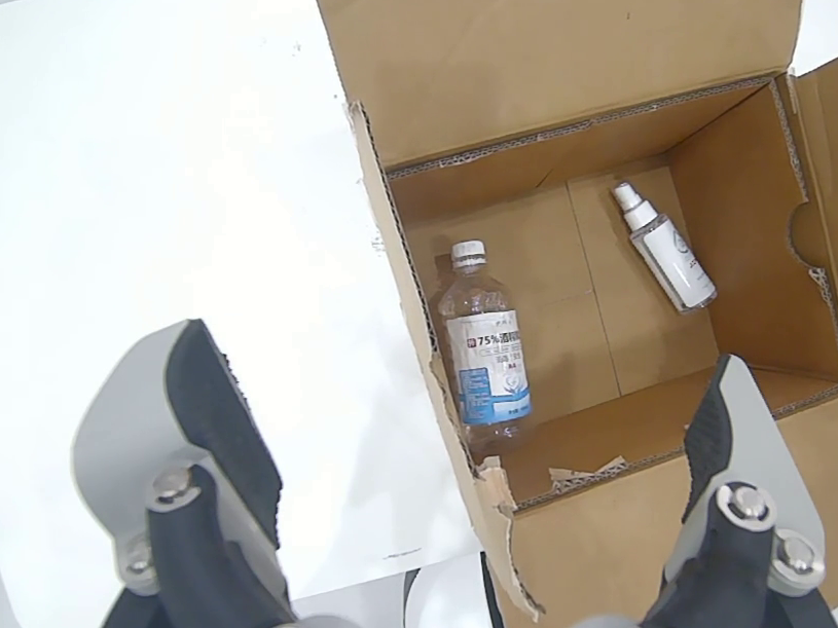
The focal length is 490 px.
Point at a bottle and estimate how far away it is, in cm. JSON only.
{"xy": [665, 251], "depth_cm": 45.9}
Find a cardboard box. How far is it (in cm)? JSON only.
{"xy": [527, 54], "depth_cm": 28.5}
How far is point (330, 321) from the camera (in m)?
0.458
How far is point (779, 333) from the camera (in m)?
0.412
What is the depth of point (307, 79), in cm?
44.7
